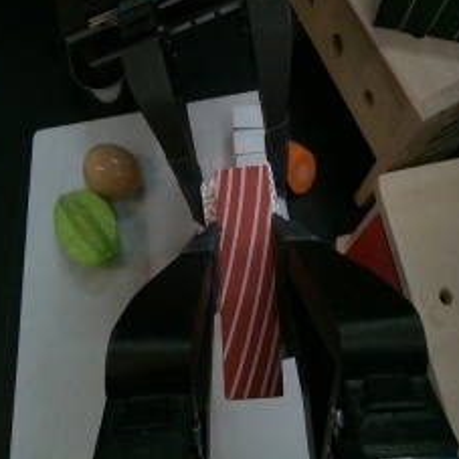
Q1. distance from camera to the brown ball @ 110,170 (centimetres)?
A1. It's 31.5 centimetres away.

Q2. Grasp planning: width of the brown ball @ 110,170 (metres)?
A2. I'd say 0.053 metres.

